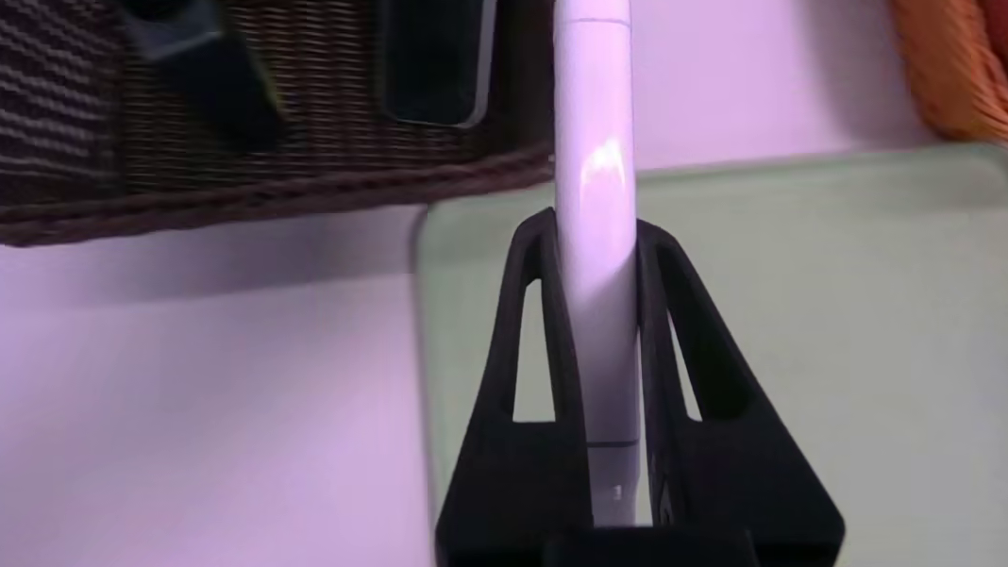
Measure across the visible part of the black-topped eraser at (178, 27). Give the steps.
Real span ≈ 3.9 cm
Endpoints: (138, 52), (216, 4)
Apparent span = √((216 - 138)² + (52 - 4)²) = 92 px
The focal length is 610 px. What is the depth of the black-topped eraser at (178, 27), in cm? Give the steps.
Distance = focal length · real span / apparent span = 610 · 3.9 / 92 = 25.9 cm
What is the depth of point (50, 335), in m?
0.336
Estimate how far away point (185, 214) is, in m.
0.265
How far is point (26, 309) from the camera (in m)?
0.339
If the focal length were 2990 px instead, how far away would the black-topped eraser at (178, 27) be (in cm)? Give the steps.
Distance = focal length · real span / apparent span = 2990 · 3.9 / 92 = 126.8 cm
